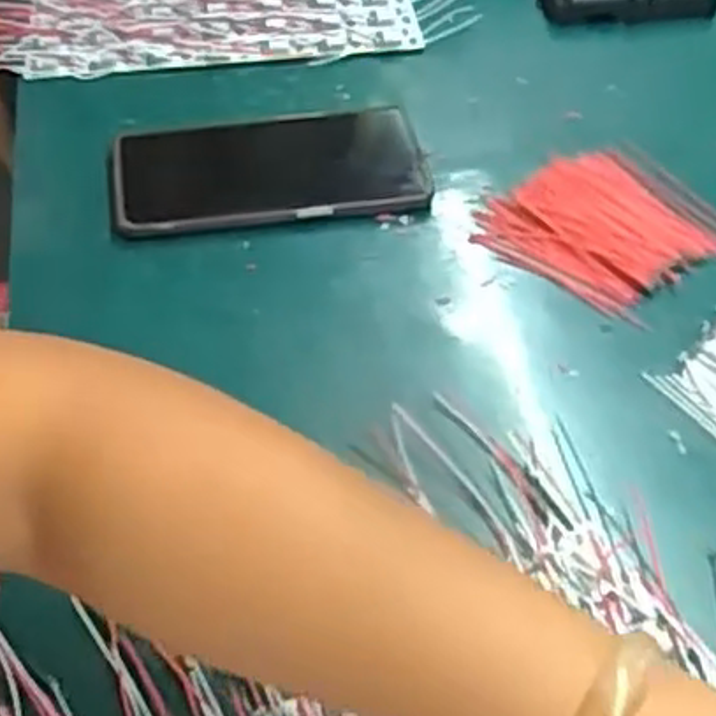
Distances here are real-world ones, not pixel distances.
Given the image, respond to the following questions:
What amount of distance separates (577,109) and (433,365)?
200mm

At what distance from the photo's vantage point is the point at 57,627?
42.9 centimetres

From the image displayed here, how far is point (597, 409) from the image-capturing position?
0.502 metres

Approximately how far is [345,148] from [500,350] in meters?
0.146

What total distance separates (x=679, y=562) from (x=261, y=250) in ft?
0.773

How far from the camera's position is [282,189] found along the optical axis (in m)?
0.567

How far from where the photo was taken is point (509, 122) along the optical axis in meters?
0.611

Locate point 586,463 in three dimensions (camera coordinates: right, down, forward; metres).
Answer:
(0.095, 0.041, 0.487)

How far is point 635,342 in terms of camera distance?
1.725ft

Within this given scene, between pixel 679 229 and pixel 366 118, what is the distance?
17.5cm

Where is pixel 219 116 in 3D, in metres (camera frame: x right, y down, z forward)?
(-0.079, -0.137, 0.605)

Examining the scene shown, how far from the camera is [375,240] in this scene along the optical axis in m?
0.562

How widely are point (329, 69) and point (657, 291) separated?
9.18 inches

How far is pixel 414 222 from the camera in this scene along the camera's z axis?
56.8cm

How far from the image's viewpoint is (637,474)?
48.5cm

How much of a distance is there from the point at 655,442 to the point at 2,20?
452mm

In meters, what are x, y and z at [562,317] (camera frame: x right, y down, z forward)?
(0.095, -0.022, 0.533)

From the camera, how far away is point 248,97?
0.620m
